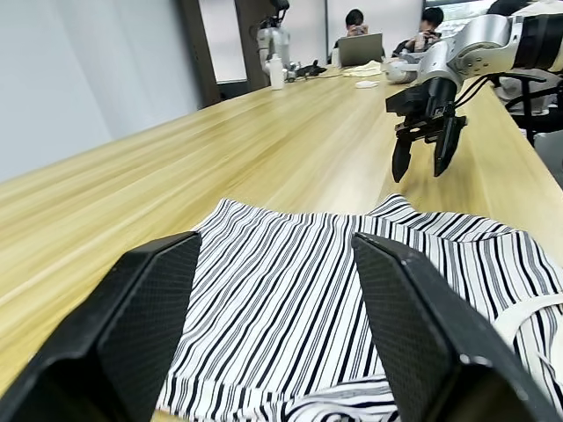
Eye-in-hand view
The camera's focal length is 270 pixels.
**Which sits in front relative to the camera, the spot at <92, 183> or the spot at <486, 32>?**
Closer: the spot at <486, 32>

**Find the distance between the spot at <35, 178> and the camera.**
Its depth is about 62.0 cm.

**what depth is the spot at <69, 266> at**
Maybe 32.9 cm.

